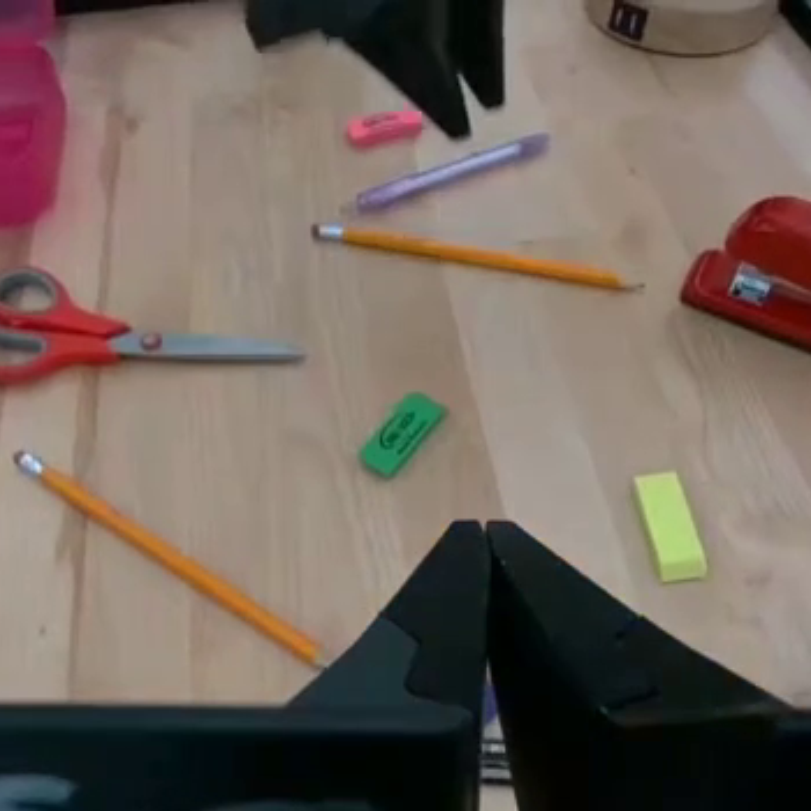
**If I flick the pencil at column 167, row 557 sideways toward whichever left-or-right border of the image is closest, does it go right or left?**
Left

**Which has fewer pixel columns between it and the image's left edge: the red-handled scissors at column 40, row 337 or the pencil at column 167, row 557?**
The red-handled scissors

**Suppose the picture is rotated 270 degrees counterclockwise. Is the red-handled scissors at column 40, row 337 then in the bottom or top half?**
Top

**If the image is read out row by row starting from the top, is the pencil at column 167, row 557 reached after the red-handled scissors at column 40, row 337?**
Yes

